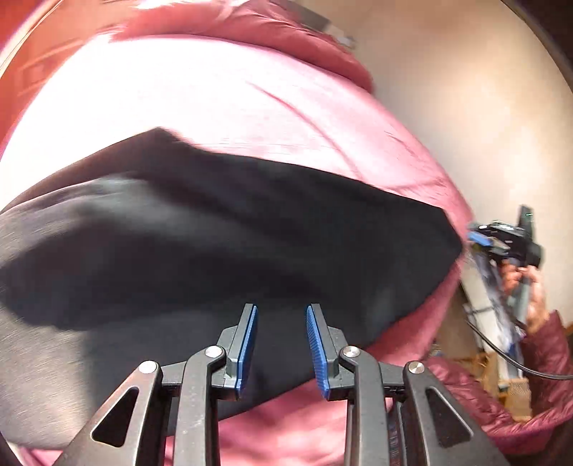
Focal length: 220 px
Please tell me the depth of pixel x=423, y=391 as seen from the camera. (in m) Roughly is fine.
0.05 metres
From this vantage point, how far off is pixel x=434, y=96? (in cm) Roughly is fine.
114 centimetres
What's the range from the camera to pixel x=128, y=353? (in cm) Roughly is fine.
9 centimetres
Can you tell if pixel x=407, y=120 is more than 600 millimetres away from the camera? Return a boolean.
true
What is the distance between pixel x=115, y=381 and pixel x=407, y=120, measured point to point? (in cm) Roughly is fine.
209 centimetres
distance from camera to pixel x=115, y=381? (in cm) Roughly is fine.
8 centimetres
